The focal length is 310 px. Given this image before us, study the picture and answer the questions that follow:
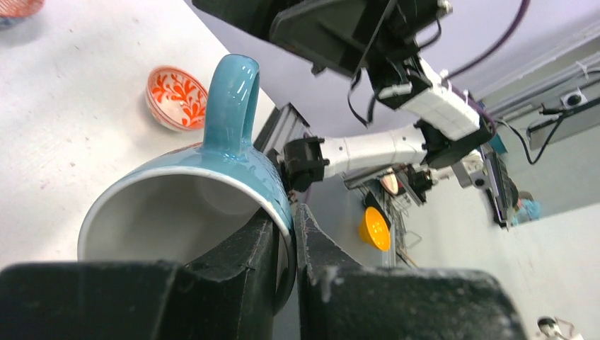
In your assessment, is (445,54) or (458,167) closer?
(445,54)

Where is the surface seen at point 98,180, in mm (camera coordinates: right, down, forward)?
(-260, 9, 396)

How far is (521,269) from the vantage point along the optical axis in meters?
2.072

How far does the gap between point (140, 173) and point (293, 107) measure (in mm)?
785

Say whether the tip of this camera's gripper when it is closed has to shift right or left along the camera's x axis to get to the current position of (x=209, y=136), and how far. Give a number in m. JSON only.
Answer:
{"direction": "left", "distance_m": 0.031}

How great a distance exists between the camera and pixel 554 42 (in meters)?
0.697

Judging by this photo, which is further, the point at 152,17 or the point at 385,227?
the point at 385,227

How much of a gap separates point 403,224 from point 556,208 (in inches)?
44.36

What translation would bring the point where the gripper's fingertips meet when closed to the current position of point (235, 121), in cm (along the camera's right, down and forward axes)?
(-2.0, -3.8, -2.6)

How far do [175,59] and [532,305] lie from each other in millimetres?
2434

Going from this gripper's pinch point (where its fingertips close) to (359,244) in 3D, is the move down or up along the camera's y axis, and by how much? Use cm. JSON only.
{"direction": "down", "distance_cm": 18.1}

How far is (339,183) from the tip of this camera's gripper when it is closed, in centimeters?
77.6

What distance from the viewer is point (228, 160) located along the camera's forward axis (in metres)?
0.122

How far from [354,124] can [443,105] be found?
42.5 cm

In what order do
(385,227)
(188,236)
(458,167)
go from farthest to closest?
1. (385,227)
2. (458,167)
3. (188,236)

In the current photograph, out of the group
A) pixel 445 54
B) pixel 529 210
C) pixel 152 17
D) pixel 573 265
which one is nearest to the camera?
pixel 152 17

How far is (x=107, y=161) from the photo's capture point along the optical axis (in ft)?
1.363

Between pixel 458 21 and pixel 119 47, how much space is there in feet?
2.315

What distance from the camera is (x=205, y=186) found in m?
0.175

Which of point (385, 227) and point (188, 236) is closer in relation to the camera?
point (188, 236)

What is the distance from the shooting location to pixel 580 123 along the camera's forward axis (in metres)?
0.616

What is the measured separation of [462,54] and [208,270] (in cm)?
85.2

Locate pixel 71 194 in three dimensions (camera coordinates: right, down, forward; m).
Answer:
(-0.274, 0.025, 0.366)

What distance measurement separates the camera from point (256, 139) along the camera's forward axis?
69.1 cm

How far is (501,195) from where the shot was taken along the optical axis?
0.619 m

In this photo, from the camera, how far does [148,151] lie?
0.471m

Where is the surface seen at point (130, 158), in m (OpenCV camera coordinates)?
(-0.244, -0.022, 0.442)
